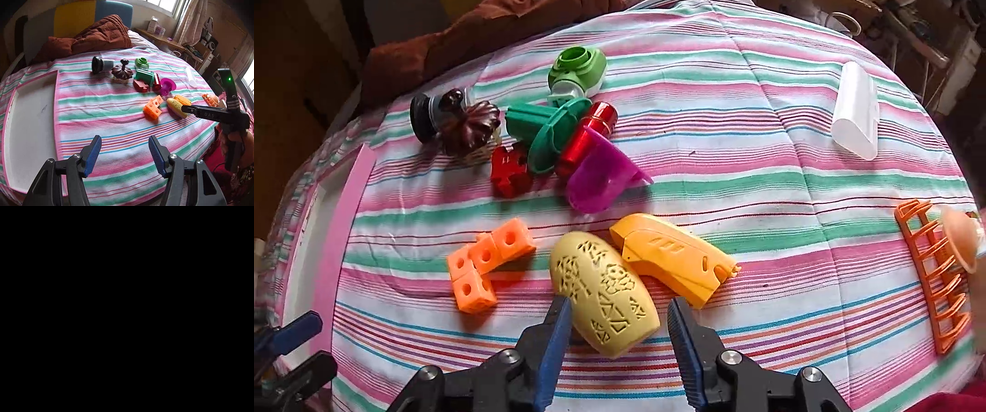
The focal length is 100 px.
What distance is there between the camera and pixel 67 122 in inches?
6.94

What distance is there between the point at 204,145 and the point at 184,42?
1720 mm

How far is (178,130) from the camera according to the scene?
21.9cm

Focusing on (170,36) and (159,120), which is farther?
(170,36)

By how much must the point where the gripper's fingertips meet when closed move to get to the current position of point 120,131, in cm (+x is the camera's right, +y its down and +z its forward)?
(-0.9, 0.6, 6.1)

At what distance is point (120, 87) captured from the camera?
26.6 centimetres

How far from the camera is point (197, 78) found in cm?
44.9

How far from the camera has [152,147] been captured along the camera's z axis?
10.1 centimetres

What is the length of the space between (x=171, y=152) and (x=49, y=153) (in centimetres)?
25.0

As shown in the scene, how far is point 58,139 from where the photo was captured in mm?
137

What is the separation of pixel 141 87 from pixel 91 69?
0.174 metres

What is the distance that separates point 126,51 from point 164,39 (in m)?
0.854

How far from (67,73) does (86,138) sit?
0.218 meters

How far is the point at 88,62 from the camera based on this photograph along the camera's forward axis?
30.8cm

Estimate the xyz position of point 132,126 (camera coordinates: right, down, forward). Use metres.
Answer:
(0.015, 0.034, 0.203)

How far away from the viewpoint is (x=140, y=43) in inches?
19.91

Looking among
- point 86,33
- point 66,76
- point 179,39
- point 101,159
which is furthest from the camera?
point 179,39

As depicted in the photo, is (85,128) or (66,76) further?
(66,76)

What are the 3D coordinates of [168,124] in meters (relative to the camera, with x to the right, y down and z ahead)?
(0.109, 0.033, 0.226)

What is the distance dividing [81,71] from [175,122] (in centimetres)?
31.5

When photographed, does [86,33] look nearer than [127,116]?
No

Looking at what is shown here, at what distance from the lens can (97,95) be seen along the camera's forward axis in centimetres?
23.4

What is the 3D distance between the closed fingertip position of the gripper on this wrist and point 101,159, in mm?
66

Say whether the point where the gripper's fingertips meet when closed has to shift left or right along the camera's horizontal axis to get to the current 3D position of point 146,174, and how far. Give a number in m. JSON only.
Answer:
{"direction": "right", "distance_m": 0.040}

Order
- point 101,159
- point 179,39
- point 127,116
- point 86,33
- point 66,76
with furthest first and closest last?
point 179,39, point 86,33, point 66,76, point 127,116, point 101,159

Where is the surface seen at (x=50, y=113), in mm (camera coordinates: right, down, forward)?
(-167, 5, 174)

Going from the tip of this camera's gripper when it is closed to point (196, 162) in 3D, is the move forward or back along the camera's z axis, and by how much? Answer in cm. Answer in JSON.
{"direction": "back", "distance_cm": 7.2}
